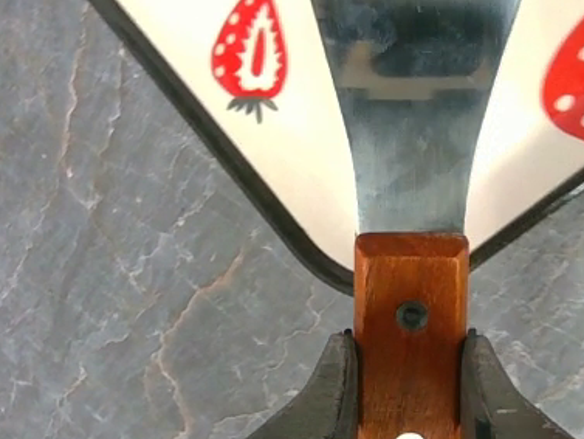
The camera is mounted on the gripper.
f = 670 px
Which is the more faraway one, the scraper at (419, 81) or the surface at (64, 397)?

The surface at (64, 397) sits farther back.

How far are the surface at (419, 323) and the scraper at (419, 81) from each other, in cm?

Roughly 4.6 cm.

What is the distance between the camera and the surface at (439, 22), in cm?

Depth: 12.3 cm.

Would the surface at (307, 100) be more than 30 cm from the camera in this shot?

nope

